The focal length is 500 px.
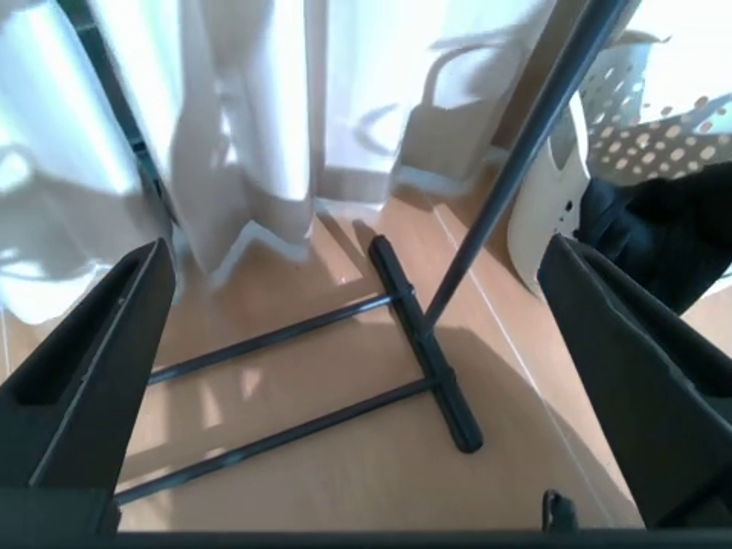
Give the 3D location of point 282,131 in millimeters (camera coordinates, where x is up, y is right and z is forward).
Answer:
(199, -117, 688)

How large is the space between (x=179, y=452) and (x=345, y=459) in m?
0.263

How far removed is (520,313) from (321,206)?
0.425m

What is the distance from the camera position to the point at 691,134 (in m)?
0.905

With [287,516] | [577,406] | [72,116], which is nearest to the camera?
[72,116]

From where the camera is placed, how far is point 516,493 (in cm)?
79.1

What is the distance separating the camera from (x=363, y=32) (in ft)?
2.052

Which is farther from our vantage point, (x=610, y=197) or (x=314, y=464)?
(x=314, y=464)

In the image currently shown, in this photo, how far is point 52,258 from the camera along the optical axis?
0.737 m

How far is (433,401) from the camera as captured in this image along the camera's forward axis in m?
0.842

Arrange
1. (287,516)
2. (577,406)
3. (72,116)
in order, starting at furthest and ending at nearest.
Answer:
(577,406) → (287,516) → (72,116)

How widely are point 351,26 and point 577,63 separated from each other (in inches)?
13.98

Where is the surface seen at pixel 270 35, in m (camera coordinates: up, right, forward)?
(0.262, -0.105, 0.539)

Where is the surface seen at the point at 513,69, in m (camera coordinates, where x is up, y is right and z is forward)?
(0.313, 0.222, 0.778)

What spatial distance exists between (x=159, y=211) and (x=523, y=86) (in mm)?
648

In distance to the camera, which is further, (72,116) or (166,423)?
(166,423)

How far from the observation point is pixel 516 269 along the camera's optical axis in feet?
3.163

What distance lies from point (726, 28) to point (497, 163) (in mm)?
463

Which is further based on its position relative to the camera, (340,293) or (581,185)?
(340,293)

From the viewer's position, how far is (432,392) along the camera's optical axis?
84.7 cm

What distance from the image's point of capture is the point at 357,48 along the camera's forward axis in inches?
25.50

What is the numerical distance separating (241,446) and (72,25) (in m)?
0.612

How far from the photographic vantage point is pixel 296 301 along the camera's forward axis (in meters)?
0.901
